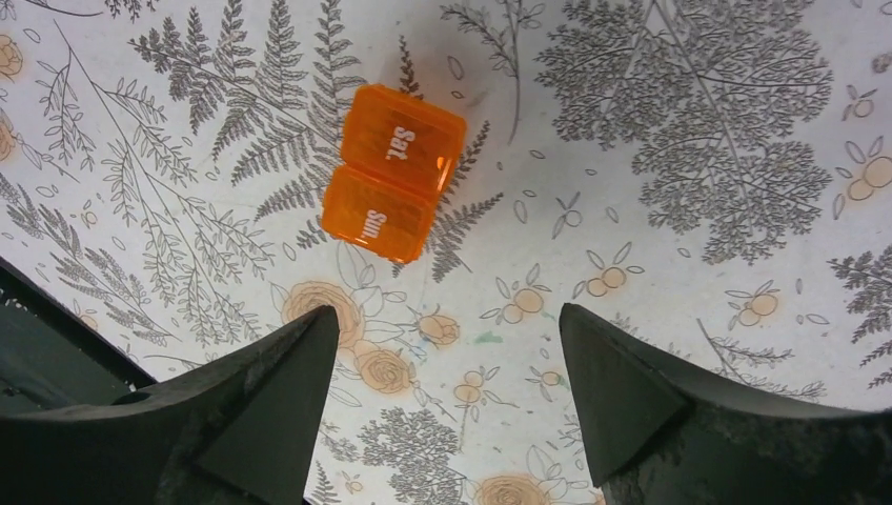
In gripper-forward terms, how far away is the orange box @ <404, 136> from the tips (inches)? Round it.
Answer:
Approximately 2 inches
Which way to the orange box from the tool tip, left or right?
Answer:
Left
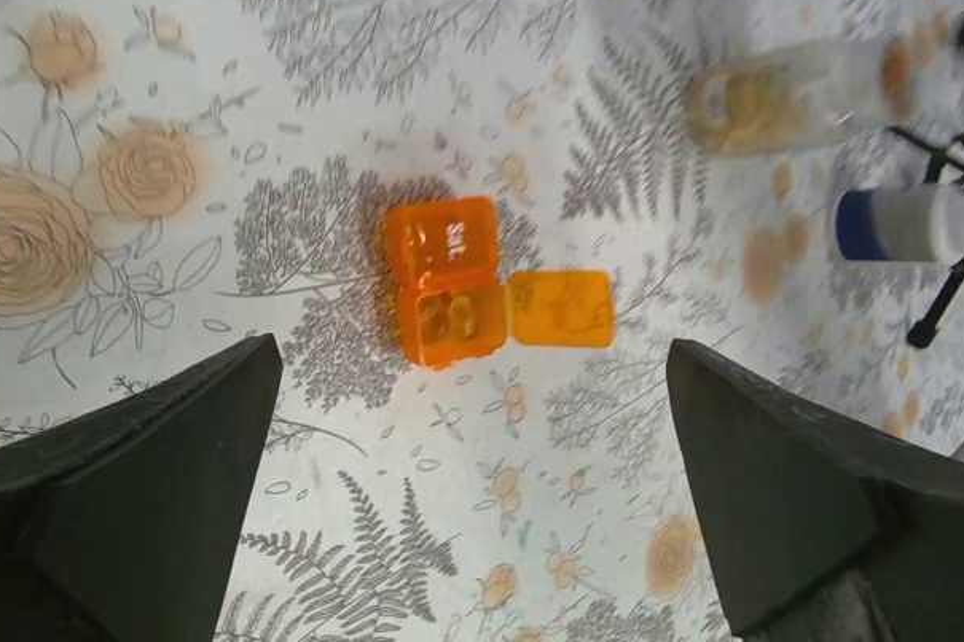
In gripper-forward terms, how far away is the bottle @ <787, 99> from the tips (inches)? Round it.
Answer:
Approximately 7 inches
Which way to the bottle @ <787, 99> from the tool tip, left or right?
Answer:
Right
